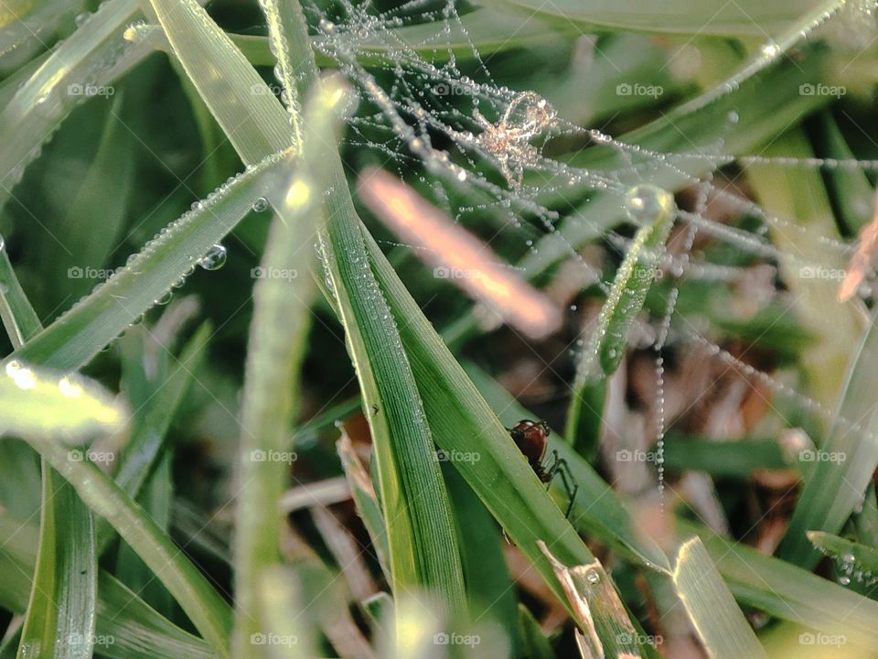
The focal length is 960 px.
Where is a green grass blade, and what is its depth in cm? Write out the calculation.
Pixel: (483, 439)
Endpoints: (366, 234), (611, 644)
Size in pixels = √((611 - 366)² + (644 - 234)²) = 478 px
Actual size ≈ 3.3 cm
Depth = focal length · actual size / size in pixels = 960 · 3.3 / 478 = 6.6 cm
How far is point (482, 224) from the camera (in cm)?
8.1
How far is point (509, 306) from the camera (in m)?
0.079
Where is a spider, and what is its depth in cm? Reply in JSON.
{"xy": [515, 135], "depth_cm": 8.2}
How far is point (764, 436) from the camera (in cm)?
7.8
